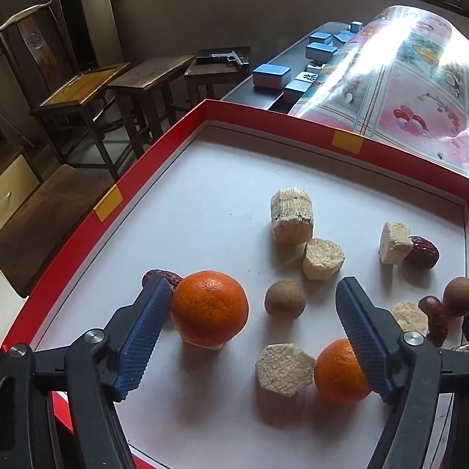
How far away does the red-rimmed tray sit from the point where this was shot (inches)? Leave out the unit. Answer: 9.4
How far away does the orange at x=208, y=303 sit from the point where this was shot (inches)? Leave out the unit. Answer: 4.3
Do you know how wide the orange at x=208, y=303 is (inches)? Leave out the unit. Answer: 1.3
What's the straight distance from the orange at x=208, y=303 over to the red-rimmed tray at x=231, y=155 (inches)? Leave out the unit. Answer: 6.1
